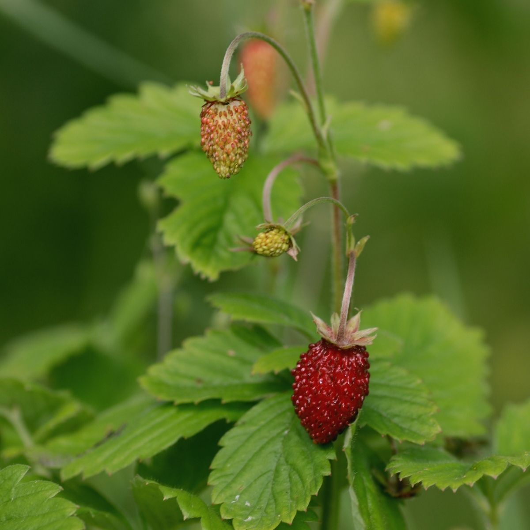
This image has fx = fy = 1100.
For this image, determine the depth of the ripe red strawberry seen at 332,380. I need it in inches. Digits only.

6.2

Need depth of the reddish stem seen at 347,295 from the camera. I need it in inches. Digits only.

6.2

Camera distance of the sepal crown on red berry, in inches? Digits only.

6.3

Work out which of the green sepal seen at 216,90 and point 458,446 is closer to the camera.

green sepal seen at 216,90

